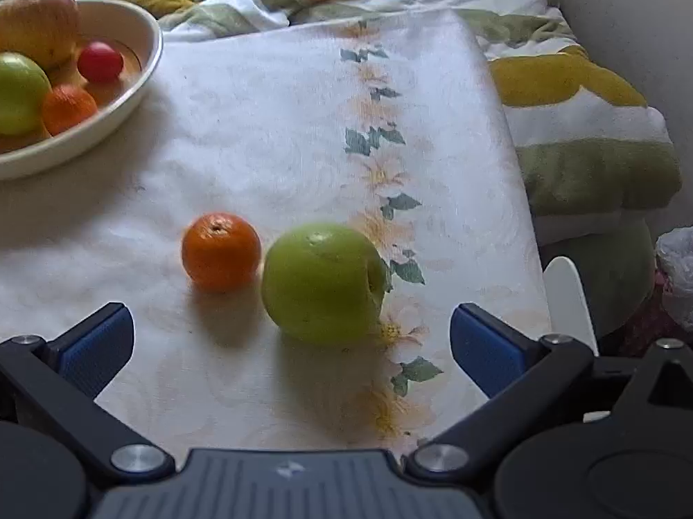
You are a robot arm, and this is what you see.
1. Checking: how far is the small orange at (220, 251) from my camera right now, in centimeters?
22.4 centimeters or so.
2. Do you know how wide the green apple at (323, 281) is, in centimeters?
5.2 centimeters or so.
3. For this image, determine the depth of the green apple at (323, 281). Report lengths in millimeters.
It's roughly 195 millimeters from the lens.
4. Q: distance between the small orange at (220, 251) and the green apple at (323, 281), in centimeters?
Straight line: 5.2 centimeters.
